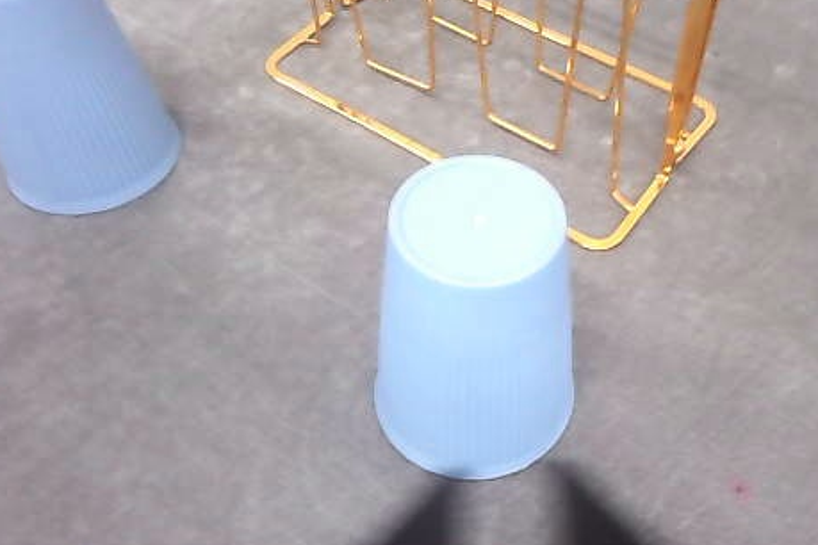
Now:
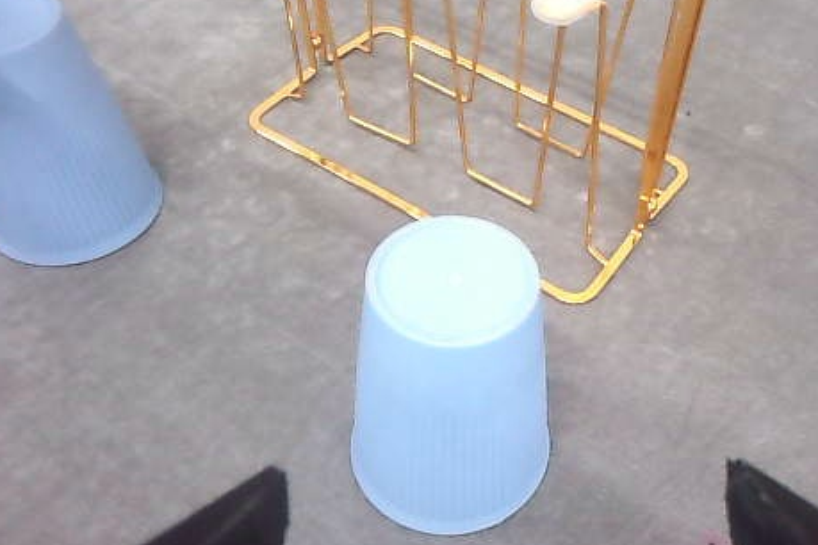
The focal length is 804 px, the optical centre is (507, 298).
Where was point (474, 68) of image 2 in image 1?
[495, 10]
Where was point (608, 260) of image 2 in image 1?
[633, 206]
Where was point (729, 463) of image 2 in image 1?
[757, 410]
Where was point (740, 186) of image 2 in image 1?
[769, 128]
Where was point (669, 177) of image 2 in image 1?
[696, 119]
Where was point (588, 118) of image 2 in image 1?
[613, 59]
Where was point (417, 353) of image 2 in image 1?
[441, 295]
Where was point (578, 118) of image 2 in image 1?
[602, 60]
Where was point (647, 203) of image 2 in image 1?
[674, 147]
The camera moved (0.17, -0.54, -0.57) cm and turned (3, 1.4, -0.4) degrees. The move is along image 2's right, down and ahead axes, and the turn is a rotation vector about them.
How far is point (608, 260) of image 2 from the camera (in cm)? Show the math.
Same point in image 1: (633, 206)
Lens distortion: small
With the camera's turn undone = (633, 206) rotated by (-3, -1.4, 0.4) degrees = (613, 249)
Parallax in y = 249 - 260 = -11 px
Pixels from centre = 249 - 298 = -49 px
Depth = (focal length · move down - pixels from centre · move ahead) / parallax = (804 · (-0.54) - (-49) · (-0.57)) / (-11) = (-434.16 - 27.93) / (-11) = -462.09 / (-11) = 42.0 cm
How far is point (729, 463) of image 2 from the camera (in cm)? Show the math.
Same point in image 1: (757, 410)
Lens distortion: small
With the camera's turn undone = (757, 410) rotated by (-3, -1.4, 0.4) degrees = (737, 454)
Parallax in y = 454 - 463 = -9 px, too small to triangulate
Estimated depth ≈ 34.4 cm
